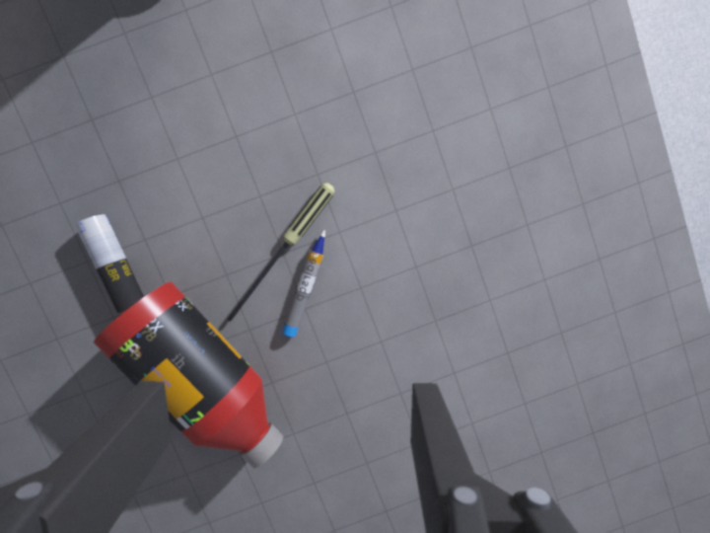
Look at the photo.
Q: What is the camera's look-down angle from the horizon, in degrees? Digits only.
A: 82
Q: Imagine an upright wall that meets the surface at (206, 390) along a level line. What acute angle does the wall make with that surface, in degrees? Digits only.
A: 66
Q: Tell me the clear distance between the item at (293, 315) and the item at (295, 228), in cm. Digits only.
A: 1.0
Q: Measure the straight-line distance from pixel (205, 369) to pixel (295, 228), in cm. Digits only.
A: 11.6
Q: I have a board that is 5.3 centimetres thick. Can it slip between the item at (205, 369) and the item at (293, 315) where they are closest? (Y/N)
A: N
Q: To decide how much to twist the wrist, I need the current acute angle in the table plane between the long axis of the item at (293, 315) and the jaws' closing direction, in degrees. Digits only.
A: 70
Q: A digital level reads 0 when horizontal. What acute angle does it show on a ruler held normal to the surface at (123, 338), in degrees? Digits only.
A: 87
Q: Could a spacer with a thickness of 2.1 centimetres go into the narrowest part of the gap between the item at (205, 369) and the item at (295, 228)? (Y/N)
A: N
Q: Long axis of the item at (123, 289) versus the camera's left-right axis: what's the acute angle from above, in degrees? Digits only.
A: 69
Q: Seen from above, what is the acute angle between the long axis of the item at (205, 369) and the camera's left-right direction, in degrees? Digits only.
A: 50
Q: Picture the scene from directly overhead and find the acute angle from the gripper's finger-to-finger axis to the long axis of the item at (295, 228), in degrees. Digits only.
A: 52
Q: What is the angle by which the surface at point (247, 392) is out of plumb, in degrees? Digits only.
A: 32
